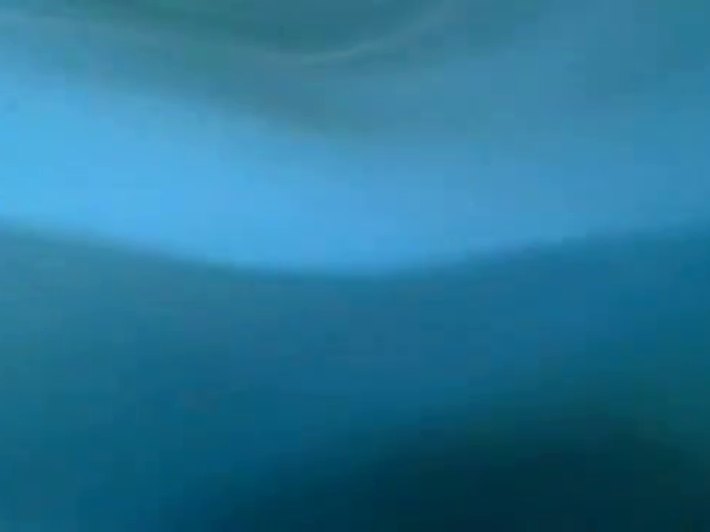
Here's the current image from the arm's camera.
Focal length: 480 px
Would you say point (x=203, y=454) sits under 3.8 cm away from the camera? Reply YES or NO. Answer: YES
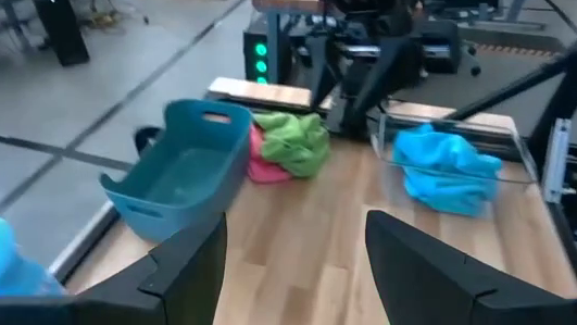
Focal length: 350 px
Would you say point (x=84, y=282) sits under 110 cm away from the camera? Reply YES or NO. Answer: YES
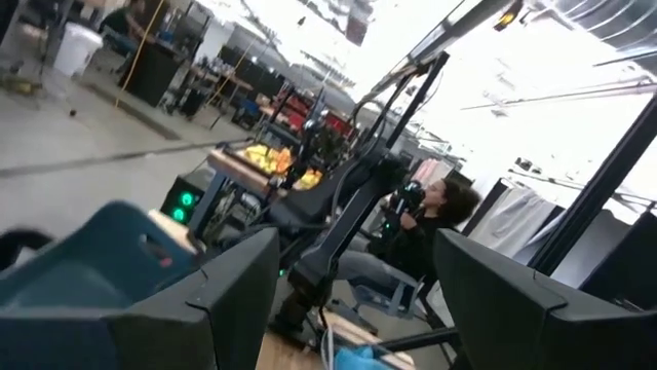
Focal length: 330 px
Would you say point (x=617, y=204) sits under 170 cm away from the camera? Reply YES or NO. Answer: NO
